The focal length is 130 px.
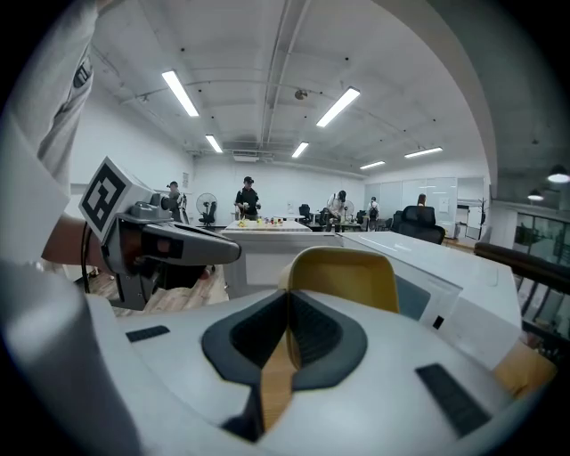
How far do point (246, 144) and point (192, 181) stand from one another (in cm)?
254.5

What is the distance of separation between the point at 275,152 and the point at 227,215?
2.953 meters

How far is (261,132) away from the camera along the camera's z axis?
3482 mm

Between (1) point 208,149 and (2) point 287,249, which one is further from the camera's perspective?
(1) point 208,149

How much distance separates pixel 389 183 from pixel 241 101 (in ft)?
18.047

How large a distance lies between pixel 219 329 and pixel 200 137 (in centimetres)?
501.7

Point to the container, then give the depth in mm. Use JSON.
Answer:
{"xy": [343, 276], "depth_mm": 155}

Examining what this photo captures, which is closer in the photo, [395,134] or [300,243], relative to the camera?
[300,243]

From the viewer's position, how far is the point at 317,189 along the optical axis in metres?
5.373

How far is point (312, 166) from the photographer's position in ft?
16.857

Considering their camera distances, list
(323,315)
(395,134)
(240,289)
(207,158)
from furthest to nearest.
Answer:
1. (207,158)
2. (395,134)
3. (240,289)
4. (323,315)

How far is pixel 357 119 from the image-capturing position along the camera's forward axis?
2.771m

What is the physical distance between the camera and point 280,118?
3064 millimetres

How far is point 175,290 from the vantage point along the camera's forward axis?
1.259 metres

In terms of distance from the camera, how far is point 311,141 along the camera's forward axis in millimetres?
4233

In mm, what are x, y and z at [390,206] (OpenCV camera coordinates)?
(3851, -623, 4355)

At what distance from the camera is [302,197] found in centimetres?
530.9

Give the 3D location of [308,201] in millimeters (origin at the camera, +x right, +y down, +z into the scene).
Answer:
(800, -852, 5373)
